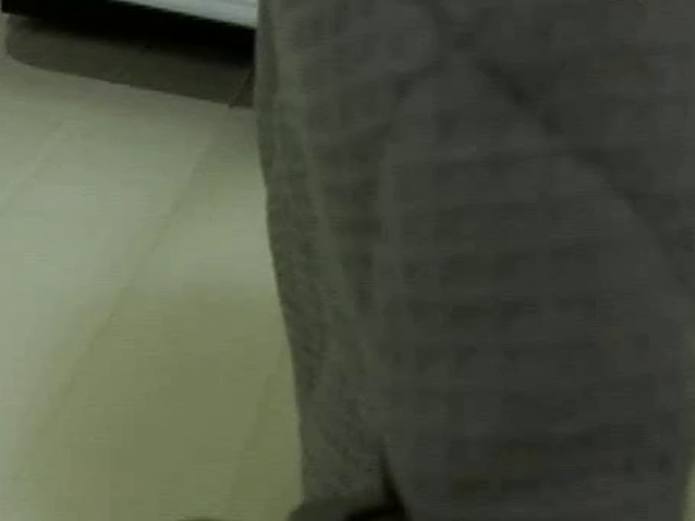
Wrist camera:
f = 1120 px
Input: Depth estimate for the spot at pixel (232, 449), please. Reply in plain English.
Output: From the lens, the spot at pixel (232, 449) is about 452 millimeters away.
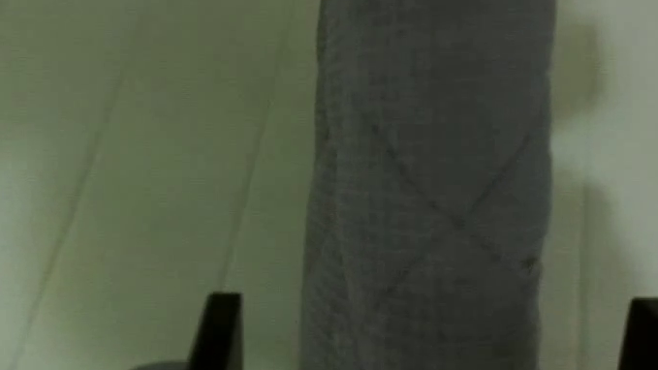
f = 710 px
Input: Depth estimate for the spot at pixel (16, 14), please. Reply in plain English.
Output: From the lens, the spot at pixel (16, 14) is about 415 millimeters away.
